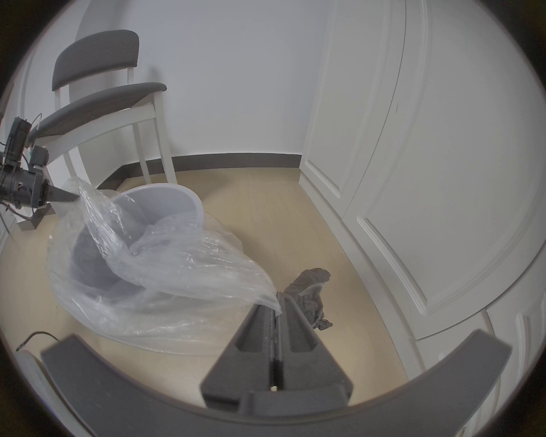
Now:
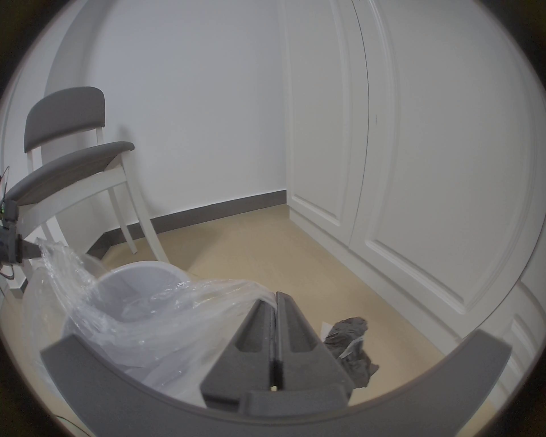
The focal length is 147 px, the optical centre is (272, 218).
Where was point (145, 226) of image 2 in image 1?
[166, 162]
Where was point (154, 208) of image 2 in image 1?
[174, 148]
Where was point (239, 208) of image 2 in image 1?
[254, 162]
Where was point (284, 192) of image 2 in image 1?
[299, 156]
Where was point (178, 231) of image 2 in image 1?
[192, 173]
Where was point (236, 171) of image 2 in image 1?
[259, 126]
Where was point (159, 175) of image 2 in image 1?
[183, 117]
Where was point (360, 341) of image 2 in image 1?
[318, 287]
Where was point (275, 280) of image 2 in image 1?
[270, 230]
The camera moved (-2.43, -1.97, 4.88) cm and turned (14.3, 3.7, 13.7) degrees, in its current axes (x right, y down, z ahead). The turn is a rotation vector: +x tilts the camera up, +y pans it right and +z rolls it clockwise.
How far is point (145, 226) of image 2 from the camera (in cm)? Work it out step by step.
Match in image 1: (166, 162)
Lens distortion: too large to triangulate
Estimated depth ≈ 31.4 cm
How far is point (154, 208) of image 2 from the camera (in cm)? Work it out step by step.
Match in image 1: (174, 148)
Lens distortion: too large to triangulate
Estimated depth ≈ 64.7 cm
